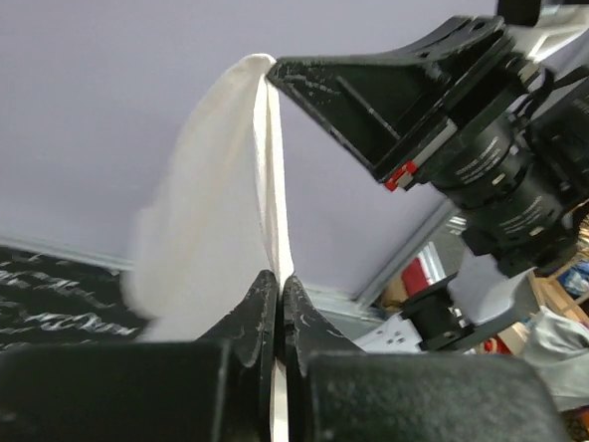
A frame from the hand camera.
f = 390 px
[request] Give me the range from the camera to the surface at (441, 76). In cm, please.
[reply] approximately 19.9 cm
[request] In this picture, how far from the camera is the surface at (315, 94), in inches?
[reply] approximately 8.2 in
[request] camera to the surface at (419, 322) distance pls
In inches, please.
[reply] approximately 20.0 in
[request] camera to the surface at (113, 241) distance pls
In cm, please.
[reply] approximately 71.9 cm
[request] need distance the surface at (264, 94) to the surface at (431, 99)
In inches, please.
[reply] approximately 3.5 in
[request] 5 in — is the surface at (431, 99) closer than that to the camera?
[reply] no
